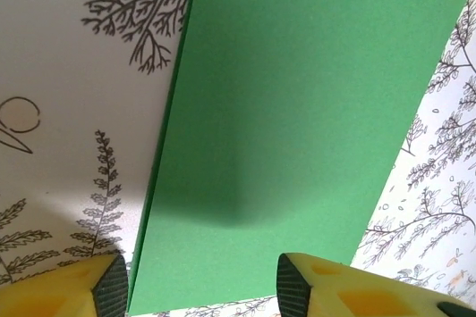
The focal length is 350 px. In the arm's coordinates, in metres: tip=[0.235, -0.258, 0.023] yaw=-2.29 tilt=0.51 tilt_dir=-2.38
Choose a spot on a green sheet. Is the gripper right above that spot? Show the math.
Green sheet: at (320, 25)
Going straight down, the gripper lands at: (184, 244)
Gap right in the picture ≈ 0.041 m
Gap up in the picture ≈ 0.058 m
Picture right, in the arm's axes = (cos(yaw), sin(yaw)) = (cos(-2.29), sin(-2.29)) = (-0.659, -0.752)
Picture up, in the arm's axes = (-sin(yaw), cos(yaw)) = (0.752, -0.659)
Move = gap right · picture right + gap up · picture up = 0.041 · (-0.659, -0.752) + 0.058 · (0.752, -0.659) = (0.017, -0.069) m
Goal = tip + move = (0.235, -0.258) + (0.017, -0.069) = (0.252, -0.327) m
Distance to move = √(0.017² + (-0.069)²) = 0.071 m
Lined up (within 0.02 m)? 0.071 ≥ 0.02, so no
